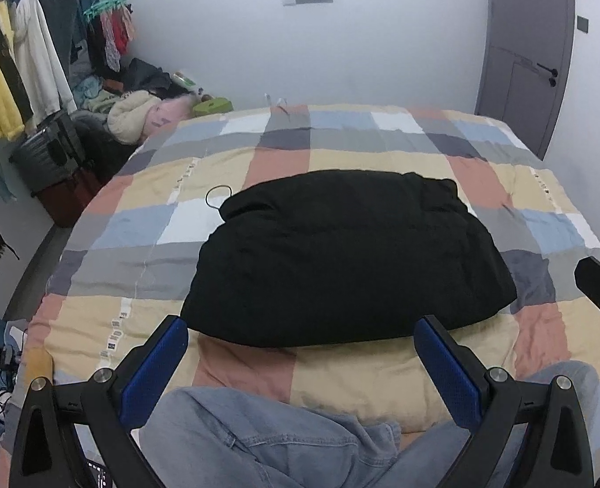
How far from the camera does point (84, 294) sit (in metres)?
0.525

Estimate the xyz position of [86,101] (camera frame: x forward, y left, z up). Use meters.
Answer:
(1.321, 1.571, 1.029)

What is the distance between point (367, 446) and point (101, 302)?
0.620m

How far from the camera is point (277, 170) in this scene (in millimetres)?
783

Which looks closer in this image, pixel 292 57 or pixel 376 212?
pixel 376 212

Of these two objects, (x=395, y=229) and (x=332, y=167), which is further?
(x=332, y=167)

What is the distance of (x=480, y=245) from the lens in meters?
0.404

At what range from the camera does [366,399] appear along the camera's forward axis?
365 millimetres

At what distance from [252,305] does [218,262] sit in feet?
0.292

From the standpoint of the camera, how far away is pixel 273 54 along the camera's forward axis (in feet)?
5.392

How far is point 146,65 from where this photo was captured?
151.3cm

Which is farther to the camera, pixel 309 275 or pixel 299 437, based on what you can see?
pixel 309 275

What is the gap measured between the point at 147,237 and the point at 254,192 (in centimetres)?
35.0

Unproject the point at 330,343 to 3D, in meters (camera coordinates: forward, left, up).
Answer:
(0.392, -0.046, -0.151)

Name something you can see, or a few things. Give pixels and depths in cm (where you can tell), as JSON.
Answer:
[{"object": "black padded garment", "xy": [346, 255], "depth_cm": 37.9}, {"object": "hair tie", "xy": [220, 196]}, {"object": "checked bedspread", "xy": [350, 140], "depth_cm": 88.0}]

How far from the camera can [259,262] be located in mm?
391

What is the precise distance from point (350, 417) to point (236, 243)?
316mm

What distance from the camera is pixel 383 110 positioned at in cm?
103.4
